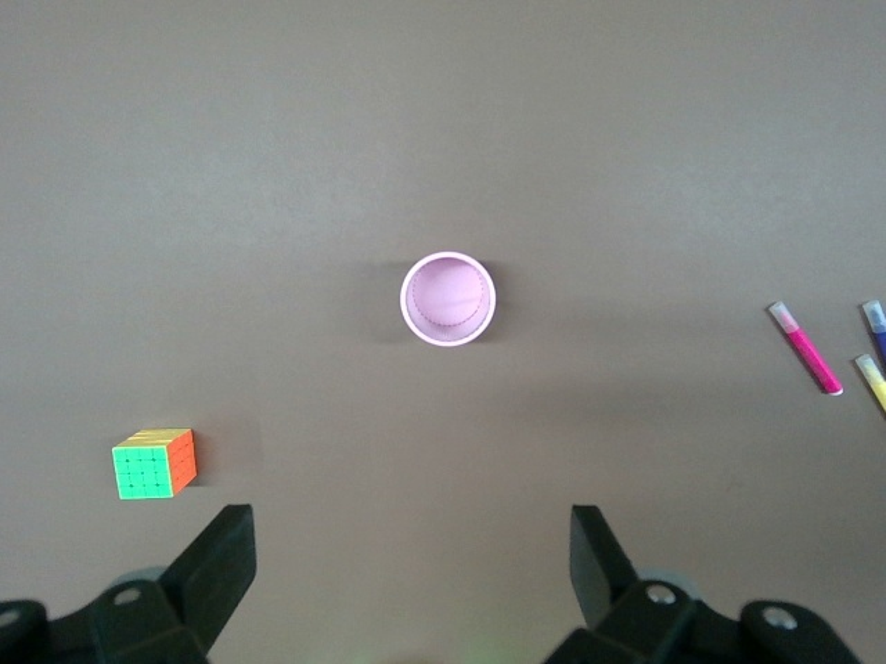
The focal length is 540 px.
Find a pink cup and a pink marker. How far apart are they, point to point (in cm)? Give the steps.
Pink cup: pixel (447, 293), depth: about 60.0 cm
Pink marker: pixel (800, 342), depth: about 60.8 cm
Gap across the image: about 40.7 cm
Depth gap = 60.8 - 60.0 = 0.8 cm
Total distance = sqrt(gap across the image^2 + depth gap^2) = sqrt(40.7^2 + 0.8^2) = 40.7 cm
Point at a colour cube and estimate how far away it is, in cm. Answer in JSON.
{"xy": [155, 466], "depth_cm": 57.3}
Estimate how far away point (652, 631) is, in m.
0.094
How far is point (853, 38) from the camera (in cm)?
56.3
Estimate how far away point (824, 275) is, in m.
0.604
